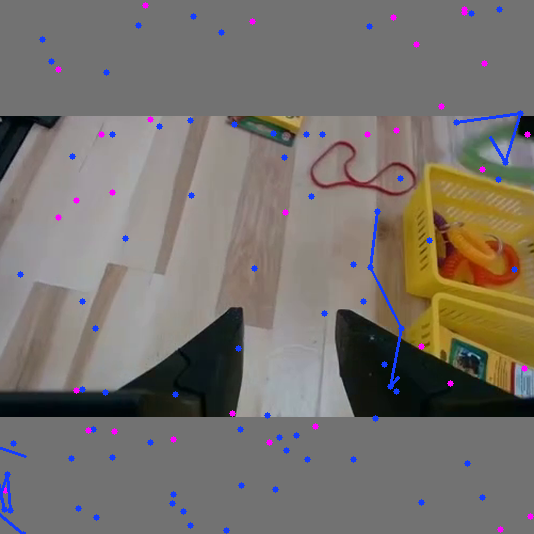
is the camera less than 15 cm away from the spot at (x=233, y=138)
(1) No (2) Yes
1
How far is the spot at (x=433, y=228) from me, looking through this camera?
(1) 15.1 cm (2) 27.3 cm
2
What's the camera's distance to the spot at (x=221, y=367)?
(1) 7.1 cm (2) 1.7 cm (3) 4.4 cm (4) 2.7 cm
1
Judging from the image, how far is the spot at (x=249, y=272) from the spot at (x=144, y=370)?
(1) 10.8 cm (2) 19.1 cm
1
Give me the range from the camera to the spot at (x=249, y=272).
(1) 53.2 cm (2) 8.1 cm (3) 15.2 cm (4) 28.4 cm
4
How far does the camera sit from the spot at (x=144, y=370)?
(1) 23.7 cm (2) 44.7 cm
1
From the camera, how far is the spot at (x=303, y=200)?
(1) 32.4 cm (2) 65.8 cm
1
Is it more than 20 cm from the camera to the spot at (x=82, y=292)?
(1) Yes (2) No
1
